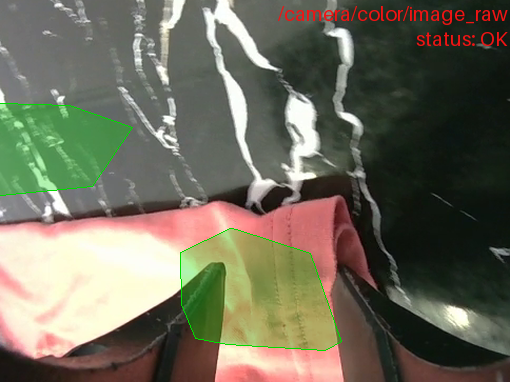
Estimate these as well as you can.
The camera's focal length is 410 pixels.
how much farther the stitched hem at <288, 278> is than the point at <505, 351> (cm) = 2.8
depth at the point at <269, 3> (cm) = 12.9
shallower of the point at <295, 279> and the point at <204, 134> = point at <295, 279>
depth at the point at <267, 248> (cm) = 15.0
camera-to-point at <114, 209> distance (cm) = 24.5
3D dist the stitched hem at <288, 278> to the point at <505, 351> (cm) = 7.3
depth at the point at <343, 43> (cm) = 11.8
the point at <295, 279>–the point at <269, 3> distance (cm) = 9.1
